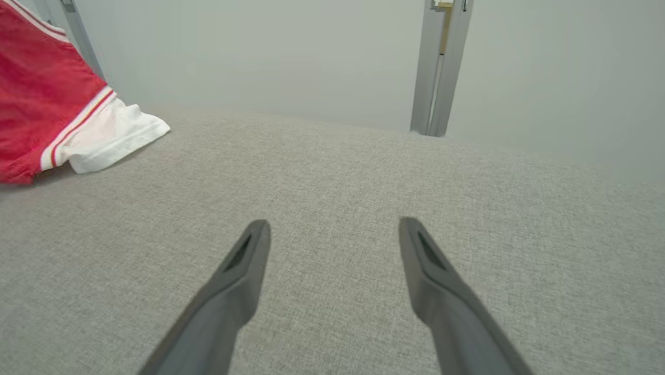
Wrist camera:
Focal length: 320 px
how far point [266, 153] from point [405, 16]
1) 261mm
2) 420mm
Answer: 2) 420mm
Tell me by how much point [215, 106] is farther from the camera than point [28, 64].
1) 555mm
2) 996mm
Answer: 1) 555mm
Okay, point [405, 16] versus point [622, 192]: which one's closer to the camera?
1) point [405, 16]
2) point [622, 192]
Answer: 2) point [622, 192]
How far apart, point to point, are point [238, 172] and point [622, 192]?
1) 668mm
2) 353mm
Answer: 2) 353mm
